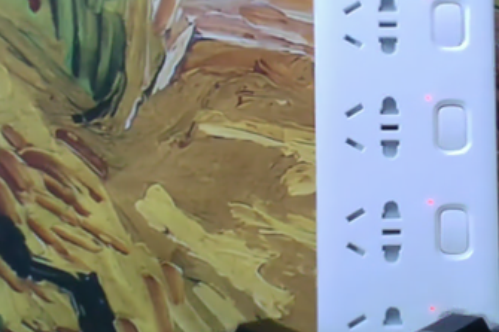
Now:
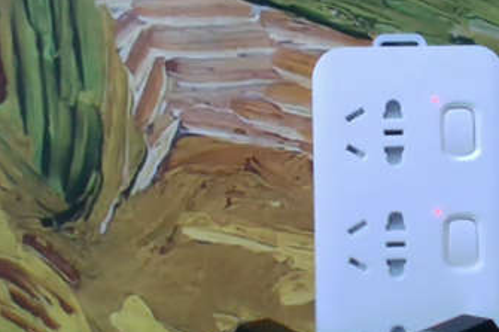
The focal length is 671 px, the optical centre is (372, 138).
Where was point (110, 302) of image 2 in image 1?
[135, 191]
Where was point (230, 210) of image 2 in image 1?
[241, 108]
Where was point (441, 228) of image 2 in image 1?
[431, 113]
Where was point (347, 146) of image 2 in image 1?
[345, 36]
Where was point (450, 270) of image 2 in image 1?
[440, 151]
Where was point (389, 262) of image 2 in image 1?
[384, 145]
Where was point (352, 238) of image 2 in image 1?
[349, 122]
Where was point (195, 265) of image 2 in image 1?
[210, 158]
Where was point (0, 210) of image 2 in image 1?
[36, 108]
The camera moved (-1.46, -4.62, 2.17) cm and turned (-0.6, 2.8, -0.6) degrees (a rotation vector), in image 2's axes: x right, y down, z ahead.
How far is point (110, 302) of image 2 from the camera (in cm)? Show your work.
Same point in image 1: (135, 191)
Lens distortion: small
With the camera's turn undone = (135, 191) rotated by (0.6, -2.8, 0.6) degrees = (97, 182)
Parallax in y = 182 - 302 = -120 px
Pixels from centre = 182 - 138 = 44 px
Depth = (focal length * move down - pixels from centre * move ahead) / parallax = (671 * (-4.62) - 44 * 2.17) / (-120) = (-3100.02 - 95.48) / (-120) = -3195.5 / (-120) = 26.6 cm
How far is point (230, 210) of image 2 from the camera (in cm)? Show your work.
Same point in image 1: (241, 108)
Lens distortion: small
With the camera's turn undone = (241, 108) rotated by (0.6, -2.8, 0.6) degrees = (207, 99)
Parallax in y = 99 - 210 = -111 px
Pixels from centre = 99 - 138 = -39 px
Depth = (focal length * move down - pixels from centre * move ahead) / parallax = (671 * (-4.62) - (-39) * 2.17) / (-111) = (-3100.02 - (-84.63)) / (-111) = -3015.39 / (-111) = 27.2 cm
